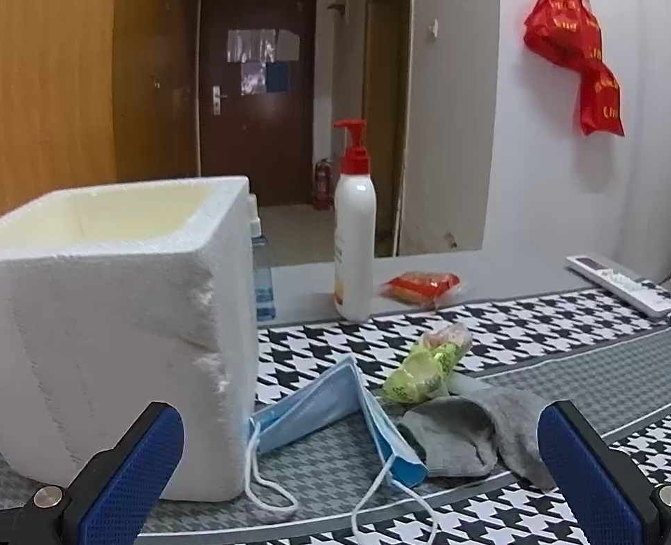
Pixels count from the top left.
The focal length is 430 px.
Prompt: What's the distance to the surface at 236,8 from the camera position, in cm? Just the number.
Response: 318.7

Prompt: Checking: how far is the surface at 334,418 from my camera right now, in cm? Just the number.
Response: 29.6

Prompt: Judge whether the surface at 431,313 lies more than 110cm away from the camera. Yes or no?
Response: no

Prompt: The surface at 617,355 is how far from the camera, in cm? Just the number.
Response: 36.4

